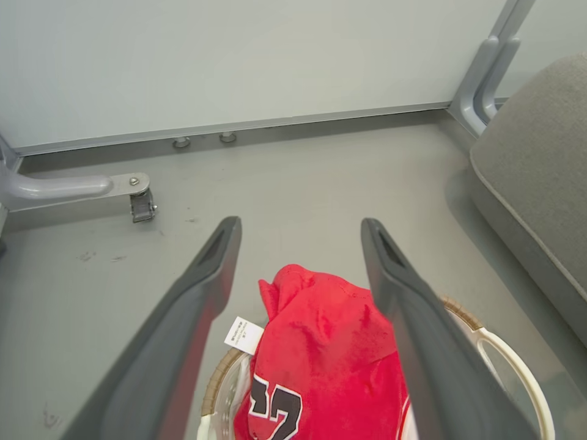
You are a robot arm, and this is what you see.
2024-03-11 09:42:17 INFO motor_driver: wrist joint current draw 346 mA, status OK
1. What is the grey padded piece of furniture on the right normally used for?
It is normally used for sitting on.
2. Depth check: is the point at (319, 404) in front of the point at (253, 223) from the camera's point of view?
yes
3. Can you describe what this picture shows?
Two dark gripper fingers reach over a round container holding a piece of clothing, on a grey floor with a white panel behind and a grey padded piece of furniture to the right.
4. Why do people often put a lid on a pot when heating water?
The lid keeps heat in, so the water boils faster.
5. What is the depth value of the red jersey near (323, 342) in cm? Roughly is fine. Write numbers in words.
twenty-nine centimetres
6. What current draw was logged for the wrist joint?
346 mA
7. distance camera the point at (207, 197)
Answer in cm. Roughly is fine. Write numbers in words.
fifty-eight centimetres
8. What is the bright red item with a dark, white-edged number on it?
It looks like a sports jersey.
